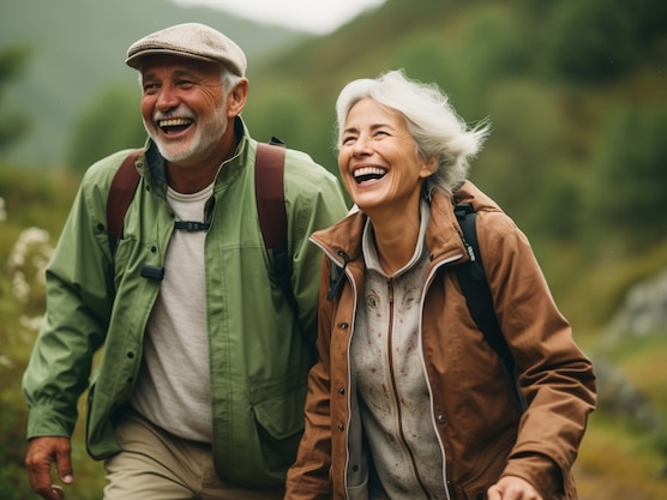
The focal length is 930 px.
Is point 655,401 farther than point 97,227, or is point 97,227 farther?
point 655,401

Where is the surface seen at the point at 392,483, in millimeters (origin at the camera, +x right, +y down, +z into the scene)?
(238, 938, 3741)

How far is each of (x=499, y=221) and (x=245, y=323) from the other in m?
1.28

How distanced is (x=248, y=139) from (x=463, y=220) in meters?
1.31

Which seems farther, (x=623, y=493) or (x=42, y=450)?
(x=623, y=493)

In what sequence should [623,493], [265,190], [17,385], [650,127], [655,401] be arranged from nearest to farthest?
[265,190], [17,385], [623,493], [655,401], [650,127]

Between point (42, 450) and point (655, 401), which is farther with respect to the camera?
point (655, 401)

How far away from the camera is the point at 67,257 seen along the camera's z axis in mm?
4415

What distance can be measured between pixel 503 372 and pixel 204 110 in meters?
1.81

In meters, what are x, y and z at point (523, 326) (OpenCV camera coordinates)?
(0.68, 0.28, 3.36)

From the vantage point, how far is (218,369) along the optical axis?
4105mm

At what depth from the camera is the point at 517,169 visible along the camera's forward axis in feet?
206

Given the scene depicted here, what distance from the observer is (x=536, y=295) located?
3.37m

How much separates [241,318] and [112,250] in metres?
0.75

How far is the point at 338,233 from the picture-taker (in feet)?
12.5

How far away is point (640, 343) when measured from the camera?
24.1 meters

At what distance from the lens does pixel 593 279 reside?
51610mm

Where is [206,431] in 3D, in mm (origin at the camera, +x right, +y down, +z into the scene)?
(-585, 837, 4295)

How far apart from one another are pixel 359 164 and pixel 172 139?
101cm

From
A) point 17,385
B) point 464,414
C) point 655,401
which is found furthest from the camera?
point 655,401

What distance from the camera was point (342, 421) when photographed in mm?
3652

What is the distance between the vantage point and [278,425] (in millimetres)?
4215

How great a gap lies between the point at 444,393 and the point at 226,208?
55.9 inches
